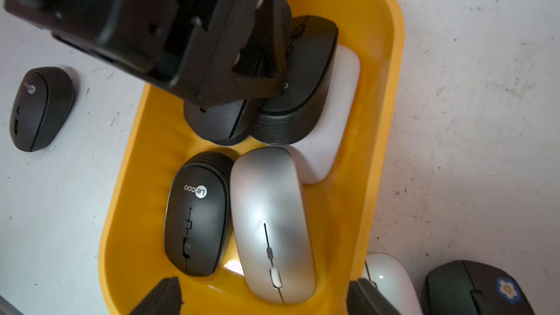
**Would denying that the black mouse seen at 44,101 is to the left of the silver mouse seen at 269,217 be a mistake?
a: no
b: yes**
b: yes

**Suppose something hits the silver mouse seen at 269,217 on the side opposite the black mouse seen at 44,101. Does the silver mouse seen at 269,217 move left or right in the image?
a: left
b: right**
a: left

